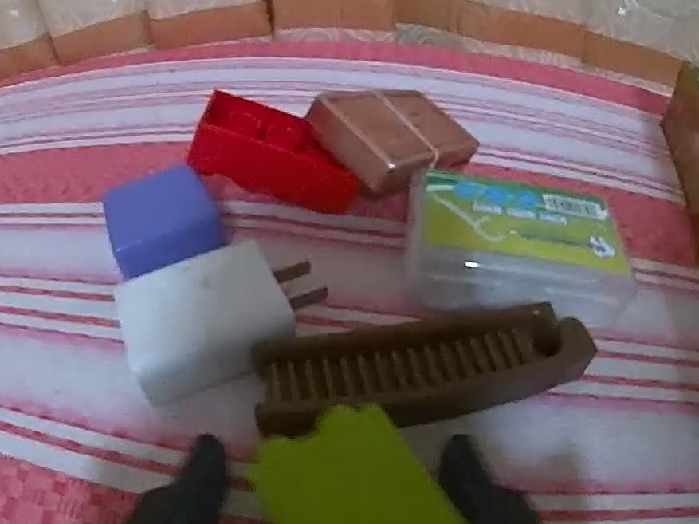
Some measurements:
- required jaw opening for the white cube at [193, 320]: 4.7 cm.
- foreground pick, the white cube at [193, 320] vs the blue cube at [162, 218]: The white cube.
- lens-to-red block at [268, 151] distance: 16.3 cm.
